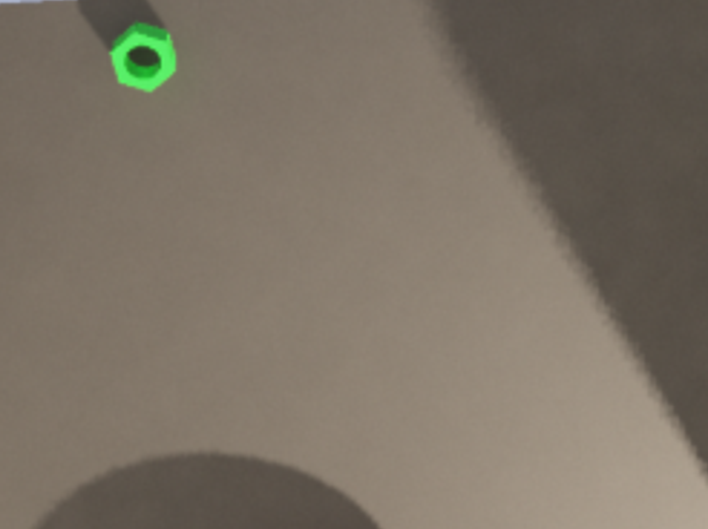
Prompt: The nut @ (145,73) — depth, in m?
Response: Roughly 0.236 meters

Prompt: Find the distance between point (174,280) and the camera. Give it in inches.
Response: Roughly 10.3 inches

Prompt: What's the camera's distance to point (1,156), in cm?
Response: Roughly 24.6 centimeters

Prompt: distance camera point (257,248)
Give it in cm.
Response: Roughly 25.9 centimeters

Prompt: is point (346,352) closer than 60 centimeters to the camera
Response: Yes

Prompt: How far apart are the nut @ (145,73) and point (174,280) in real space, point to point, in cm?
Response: Roughly 4.5 centimeters

